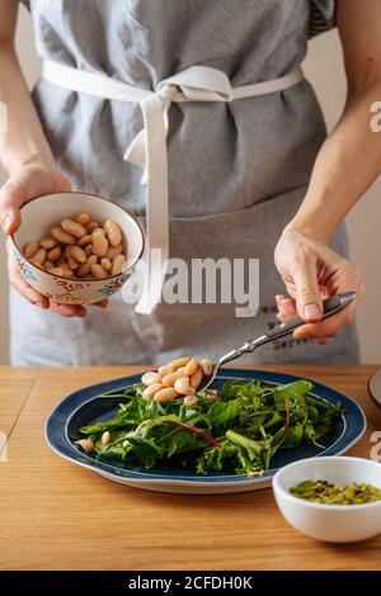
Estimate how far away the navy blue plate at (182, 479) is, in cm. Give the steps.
Edge pixels: (45, 431), (365, 431)
Physical size ≈ 35.6 cm
Apparent size = 365 − 45 = 320 px
Focal length ≈ 950 px
Depth = focal length × physical size / apparent size = 950 × 35.6 / 320 = 105.7 cm
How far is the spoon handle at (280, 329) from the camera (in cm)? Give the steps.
Edge pixels: (218, 363), (355, 294)
Physical size ≈ 18.3 cm
Apparent size = √((355 − 218)² + (363 − 294)²) = 153 px
Depth = focal length × physical size / apparent size = 950 × 18.3 / 153 = 113.6 cm
